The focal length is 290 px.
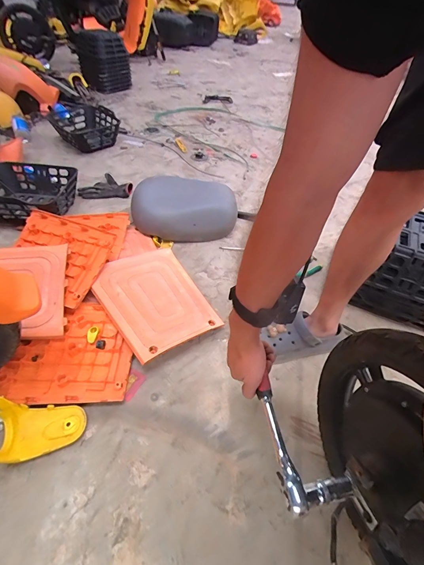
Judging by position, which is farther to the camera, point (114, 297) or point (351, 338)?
point (114, 297)

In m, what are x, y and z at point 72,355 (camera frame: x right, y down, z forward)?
(-0.326, 0.170, 0.681)

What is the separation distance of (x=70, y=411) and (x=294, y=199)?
610 mm

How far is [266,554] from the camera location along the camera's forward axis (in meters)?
0.48

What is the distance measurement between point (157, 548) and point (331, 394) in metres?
0.39

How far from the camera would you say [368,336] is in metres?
0.42

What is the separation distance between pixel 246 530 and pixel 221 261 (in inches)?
26.18

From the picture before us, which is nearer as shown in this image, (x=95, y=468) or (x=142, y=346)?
(x=95, y=468)

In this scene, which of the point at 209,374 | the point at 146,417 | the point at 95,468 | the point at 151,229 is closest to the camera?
the point at 95,468

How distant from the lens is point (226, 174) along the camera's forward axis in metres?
1.36

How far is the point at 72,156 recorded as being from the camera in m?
1.54

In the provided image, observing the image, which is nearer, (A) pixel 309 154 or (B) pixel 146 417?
(A) pixel 309 154

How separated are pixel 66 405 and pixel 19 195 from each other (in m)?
0.90

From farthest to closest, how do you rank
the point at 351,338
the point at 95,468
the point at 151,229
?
the point at 151,229 > the point at 95,468 > the point at 351,338

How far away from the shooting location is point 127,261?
848 millimetres

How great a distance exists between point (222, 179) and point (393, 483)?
122.5 centimetres

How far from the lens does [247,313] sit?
39.2 cm

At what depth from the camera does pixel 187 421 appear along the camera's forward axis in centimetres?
61.8

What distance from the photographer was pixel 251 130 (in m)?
1.79

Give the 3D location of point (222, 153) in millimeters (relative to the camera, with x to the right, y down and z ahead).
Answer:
(57, -678, 1536)

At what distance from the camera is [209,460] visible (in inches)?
22.37

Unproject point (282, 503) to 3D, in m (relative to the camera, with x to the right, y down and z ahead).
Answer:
(0.128, 0.400, 0.527)

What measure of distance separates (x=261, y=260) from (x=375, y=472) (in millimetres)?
338
